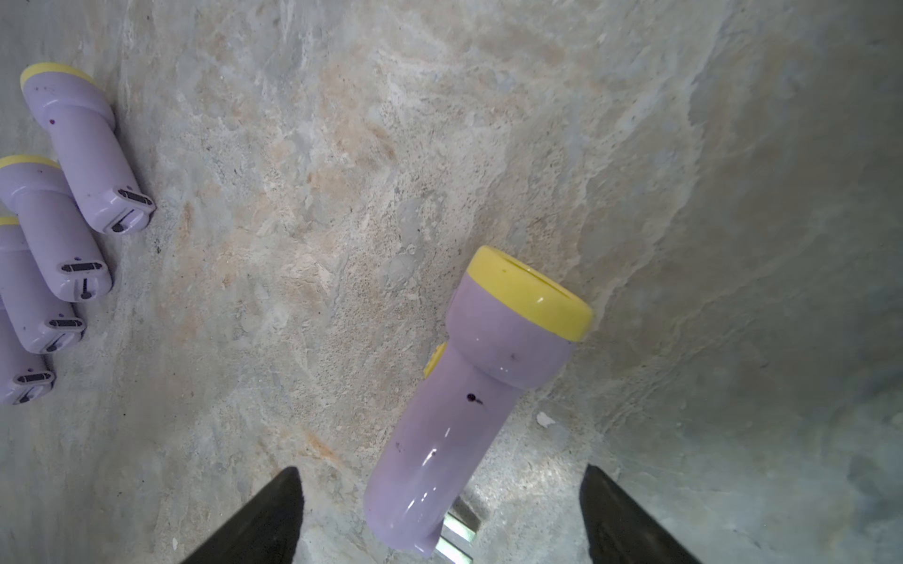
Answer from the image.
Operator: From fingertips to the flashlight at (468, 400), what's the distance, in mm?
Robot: Distance is 26 millimeters.
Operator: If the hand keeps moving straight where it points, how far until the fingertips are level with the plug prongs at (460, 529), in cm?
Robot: The plug prongs at (460, 529): 2.8 centimeters.
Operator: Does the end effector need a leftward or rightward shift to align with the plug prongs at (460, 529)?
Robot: I'd say right.
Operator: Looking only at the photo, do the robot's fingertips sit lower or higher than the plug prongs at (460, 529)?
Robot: In the photo, the robot's fingertips appear higher than the plug prongs at (460, 529).
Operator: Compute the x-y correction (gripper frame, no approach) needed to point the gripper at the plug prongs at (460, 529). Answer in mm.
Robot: Move the gripper 11 millimeters right and 73 millimeters down.
